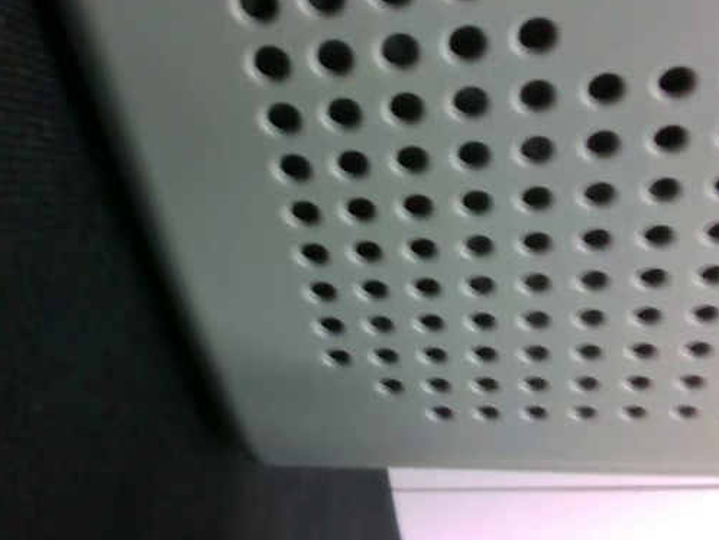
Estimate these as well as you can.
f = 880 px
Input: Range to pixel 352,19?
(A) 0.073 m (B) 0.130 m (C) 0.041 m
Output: (B)
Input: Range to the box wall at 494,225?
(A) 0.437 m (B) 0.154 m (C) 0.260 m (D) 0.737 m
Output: (B)
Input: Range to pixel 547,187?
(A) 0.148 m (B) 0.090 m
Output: (A)
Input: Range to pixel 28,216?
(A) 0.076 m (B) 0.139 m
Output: (B)
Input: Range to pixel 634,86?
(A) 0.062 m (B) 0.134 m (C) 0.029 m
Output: (B)
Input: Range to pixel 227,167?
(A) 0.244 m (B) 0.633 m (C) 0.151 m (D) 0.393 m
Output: (C)
